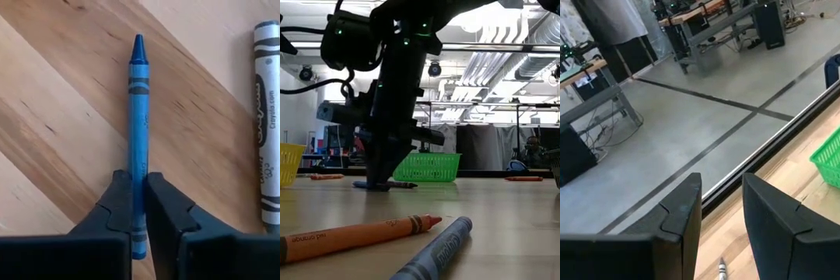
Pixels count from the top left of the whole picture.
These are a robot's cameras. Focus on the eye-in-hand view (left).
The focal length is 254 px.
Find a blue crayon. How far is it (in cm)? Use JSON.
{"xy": [137, 110], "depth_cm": 9.1}
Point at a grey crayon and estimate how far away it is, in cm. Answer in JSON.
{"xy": [269, 125], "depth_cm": 9.0}
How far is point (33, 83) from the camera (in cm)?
9.9
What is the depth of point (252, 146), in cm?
9.5
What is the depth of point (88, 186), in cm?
10.3
